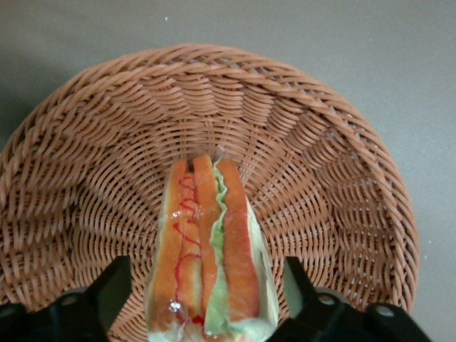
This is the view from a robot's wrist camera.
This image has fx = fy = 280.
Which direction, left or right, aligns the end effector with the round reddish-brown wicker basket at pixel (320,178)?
Right, no doubt.
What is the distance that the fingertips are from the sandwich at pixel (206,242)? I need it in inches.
Looks like 1.5 inches.
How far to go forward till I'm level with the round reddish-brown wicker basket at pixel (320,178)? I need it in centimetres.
5.3 centimetres ahead.
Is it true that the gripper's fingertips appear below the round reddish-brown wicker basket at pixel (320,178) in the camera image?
Yes.
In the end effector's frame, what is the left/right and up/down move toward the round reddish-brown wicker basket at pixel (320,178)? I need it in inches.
You'd move 3.2 inches right and 1.6 inches up.
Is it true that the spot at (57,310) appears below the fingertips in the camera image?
Yes.
